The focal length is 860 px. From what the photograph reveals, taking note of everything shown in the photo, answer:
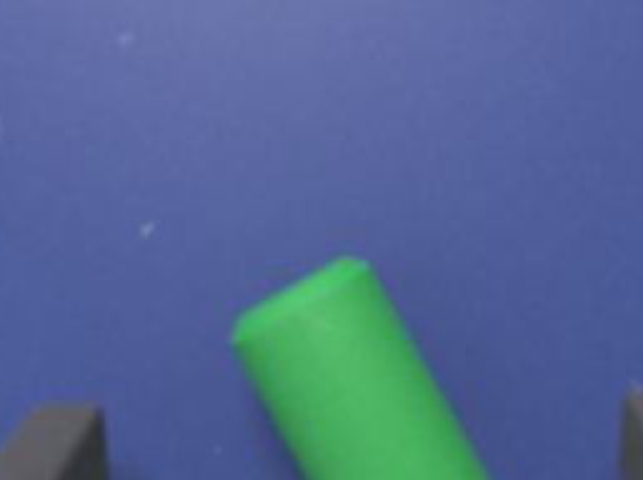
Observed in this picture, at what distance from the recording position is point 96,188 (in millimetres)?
144

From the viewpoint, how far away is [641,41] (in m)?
0.142

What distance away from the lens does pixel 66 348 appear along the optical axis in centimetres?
14.4

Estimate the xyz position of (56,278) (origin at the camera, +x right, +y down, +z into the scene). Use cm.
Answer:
(-4.4, 0.6, 14.4)

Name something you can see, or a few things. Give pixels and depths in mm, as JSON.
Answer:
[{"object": "plug", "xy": [371, 426], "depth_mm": 113}]

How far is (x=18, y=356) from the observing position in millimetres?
144

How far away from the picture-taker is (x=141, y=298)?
0.472 ft

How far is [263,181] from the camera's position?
143 millimetres

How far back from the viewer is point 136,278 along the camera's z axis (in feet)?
0.472

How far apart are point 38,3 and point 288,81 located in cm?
4.3

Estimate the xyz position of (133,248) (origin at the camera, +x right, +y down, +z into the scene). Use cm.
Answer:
(-3.1, 0.1, 14.4)

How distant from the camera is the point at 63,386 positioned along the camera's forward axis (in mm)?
144
